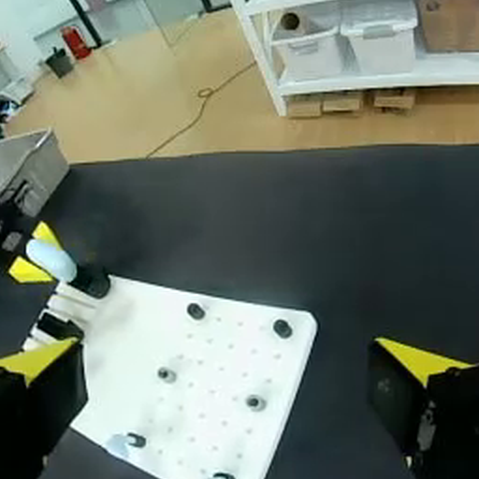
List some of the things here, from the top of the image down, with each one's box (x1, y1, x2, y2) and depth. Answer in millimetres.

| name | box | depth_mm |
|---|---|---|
| white storage bin | [271, 9, 348, 80] | 1513 |
| red fire extinguisher | [62, 26, 92, 62] | 3755 |
| cardboard box | [372, 88, 415, 112] | 1501 |
| cardboard box | [322, 90, 363, 114] | 1637 |
| cardboard box | [286, 95, 322, 118] | 1743 |

